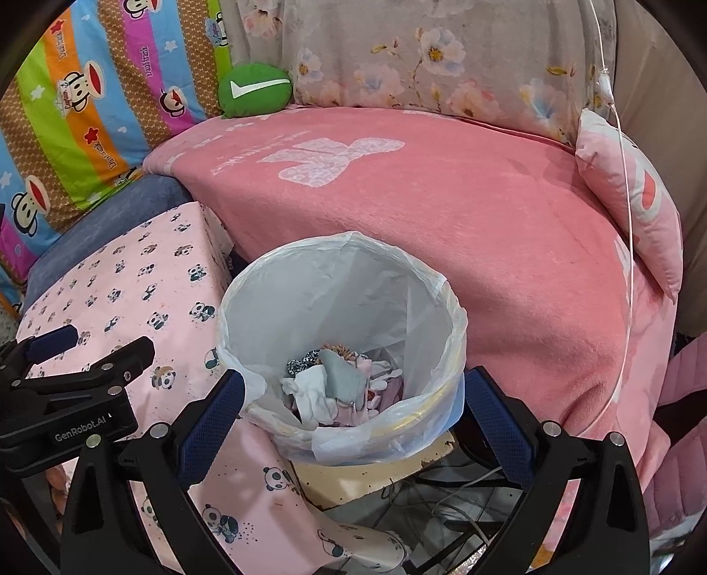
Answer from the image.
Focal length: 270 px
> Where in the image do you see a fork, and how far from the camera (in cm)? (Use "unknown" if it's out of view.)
unknown
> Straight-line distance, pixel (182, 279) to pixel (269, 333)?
14.8 centimetres
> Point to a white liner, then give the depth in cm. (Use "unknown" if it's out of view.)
(353, 283), 37.5 centimetres
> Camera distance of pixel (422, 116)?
68.7 centimetres
